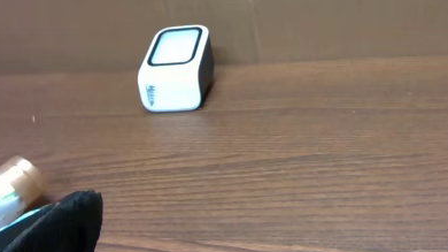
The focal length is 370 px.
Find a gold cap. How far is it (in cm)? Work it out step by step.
Position in the image: (22, 174)
Endpoints: (7, 161), (39, 195)
Size in the image = sqrt((39 - 7)^2 + (195 - 161)^2) = 47 px
Real size: about 4.6 cm
Distance from the camera = focal length * real size / size in the image = 370 * 4.6 / 47 = 36.2 cm
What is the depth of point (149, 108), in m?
0.535
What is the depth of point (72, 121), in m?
0.547
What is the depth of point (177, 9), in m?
0.650
